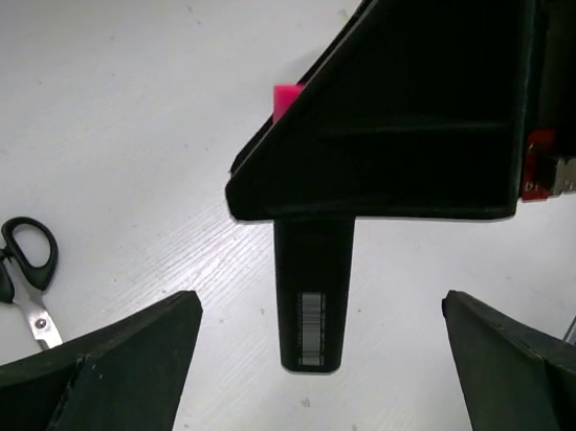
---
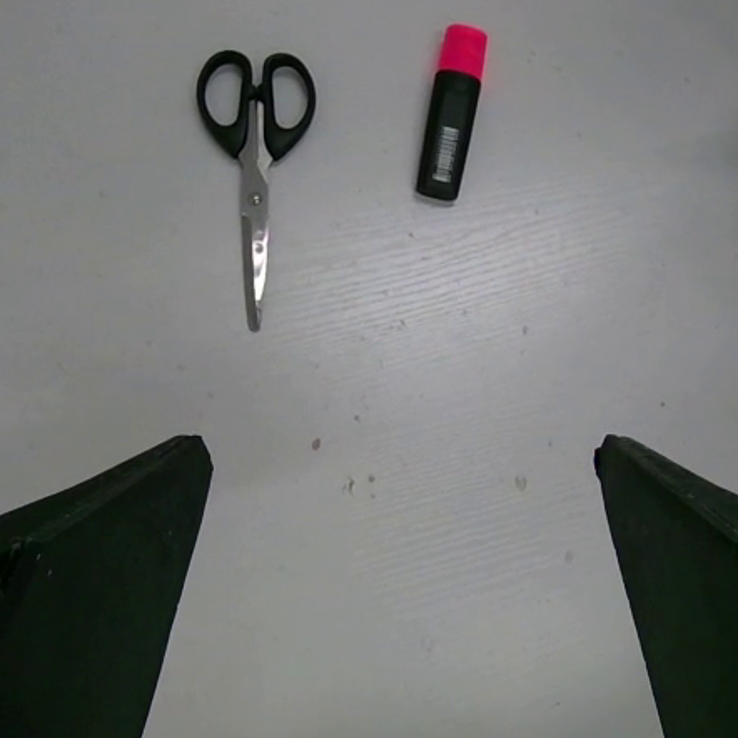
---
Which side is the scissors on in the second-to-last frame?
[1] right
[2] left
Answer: 2
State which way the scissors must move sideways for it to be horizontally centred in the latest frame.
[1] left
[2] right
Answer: 2
